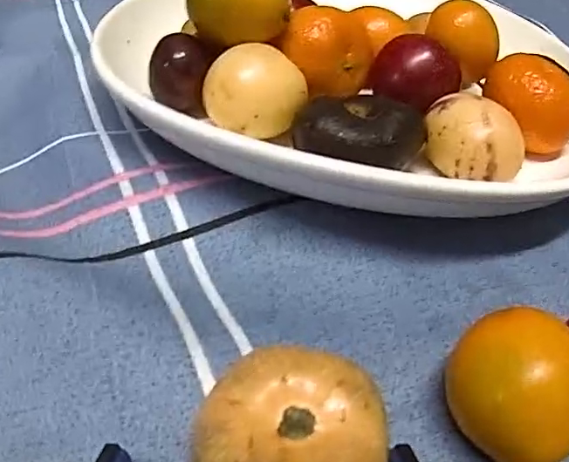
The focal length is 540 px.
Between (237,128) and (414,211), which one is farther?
(237,128)

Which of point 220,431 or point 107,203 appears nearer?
point 220,431

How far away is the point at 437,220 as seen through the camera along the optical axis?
7.54 inches

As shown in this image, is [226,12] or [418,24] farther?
[418,24]

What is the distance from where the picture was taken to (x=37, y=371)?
5.18 inches

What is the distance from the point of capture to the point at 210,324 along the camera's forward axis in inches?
5.95

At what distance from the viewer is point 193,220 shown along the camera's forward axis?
0.595 ft

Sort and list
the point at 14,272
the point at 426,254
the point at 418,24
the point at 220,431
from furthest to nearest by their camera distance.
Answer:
the point at 418,24 → the point at 426,254 → the point at 14,272 → the point at 220,431

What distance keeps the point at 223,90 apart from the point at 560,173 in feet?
0.47

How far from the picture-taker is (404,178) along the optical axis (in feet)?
0.49

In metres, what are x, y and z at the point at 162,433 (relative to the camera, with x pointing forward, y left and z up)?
(0.124, 0.030, -0.050)

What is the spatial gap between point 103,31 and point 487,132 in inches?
6.68

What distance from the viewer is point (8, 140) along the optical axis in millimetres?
218

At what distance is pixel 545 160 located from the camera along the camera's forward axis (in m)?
0.22

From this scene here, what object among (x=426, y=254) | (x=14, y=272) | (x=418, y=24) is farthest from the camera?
(x=418, y=24)

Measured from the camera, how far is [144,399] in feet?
0.43

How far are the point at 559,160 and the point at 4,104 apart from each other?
0.26m

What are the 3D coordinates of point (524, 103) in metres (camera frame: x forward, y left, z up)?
(0.205, -0.099, 0.056)

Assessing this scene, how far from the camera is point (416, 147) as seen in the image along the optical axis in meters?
0.19

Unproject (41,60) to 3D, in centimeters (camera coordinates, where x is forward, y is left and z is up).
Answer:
(27.3, 13.5, 10.2)

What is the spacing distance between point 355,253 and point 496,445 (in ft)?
0.27

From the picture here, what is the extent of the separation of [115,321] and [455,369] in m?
0.09
